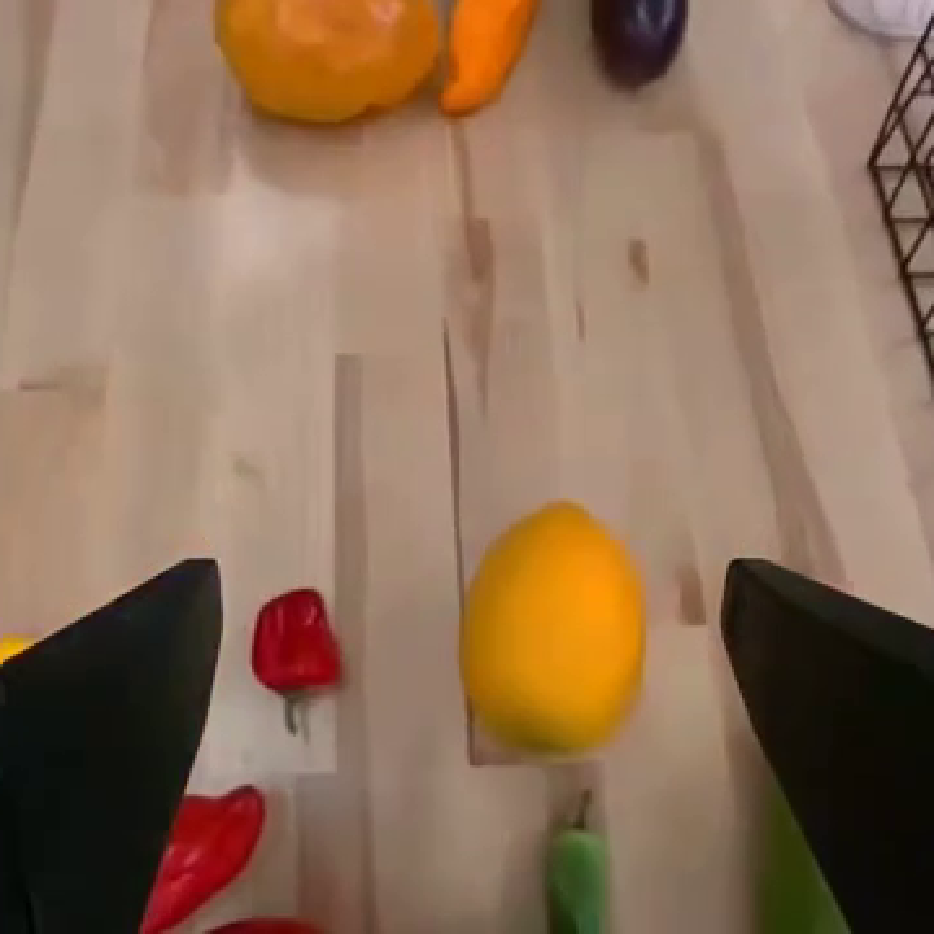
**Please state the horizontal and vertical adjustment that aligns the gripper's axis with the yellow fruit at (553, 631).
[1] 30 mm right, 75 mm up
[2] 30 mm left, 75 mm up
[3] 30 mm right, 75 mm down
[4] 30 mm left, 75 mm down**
[3] 30 mm right, 75 mm down

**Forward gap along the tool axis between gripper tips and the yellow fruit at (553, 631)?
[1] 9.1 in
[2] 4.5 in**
[2] 4.5 in

